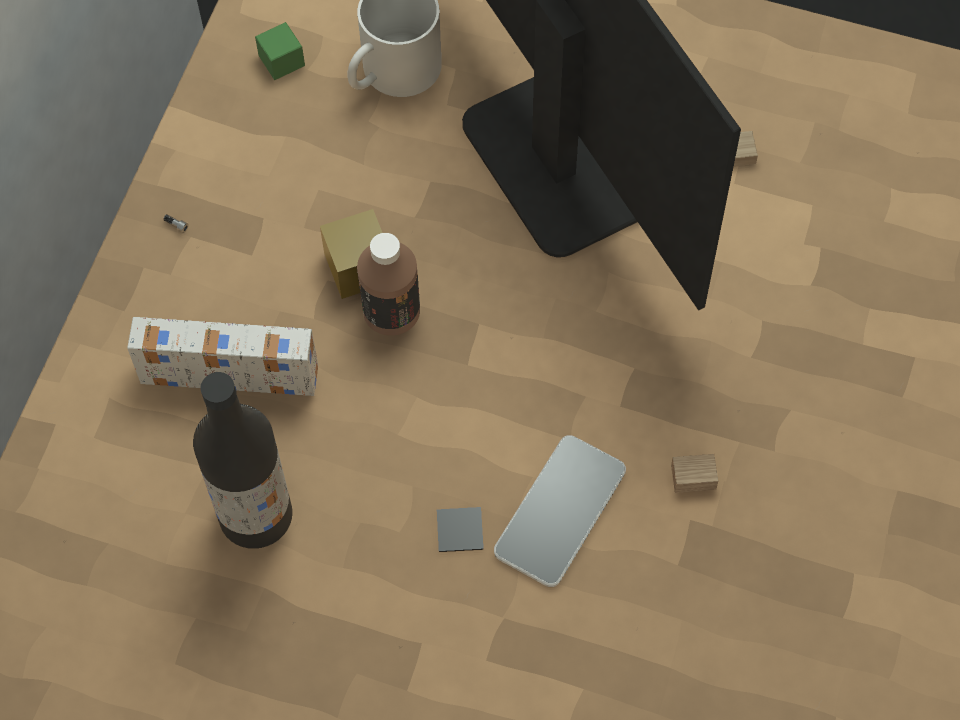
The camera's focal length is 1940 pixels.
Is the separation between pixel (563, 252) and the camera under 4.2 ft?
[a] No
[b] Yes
a
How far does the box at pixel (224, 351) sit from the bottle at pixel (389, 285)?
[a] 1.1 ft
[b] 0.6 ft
b
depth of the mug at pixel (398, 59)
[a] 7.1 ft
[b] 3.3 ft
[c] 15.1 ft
a
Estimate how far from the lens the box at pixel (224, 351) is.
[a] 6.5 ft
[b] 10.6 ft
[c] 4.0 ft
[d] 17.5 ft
a
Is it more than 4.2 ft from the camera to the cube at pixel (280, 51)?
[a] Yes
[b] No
a
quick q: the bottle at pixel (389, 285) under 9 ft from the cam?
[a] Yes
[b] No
a
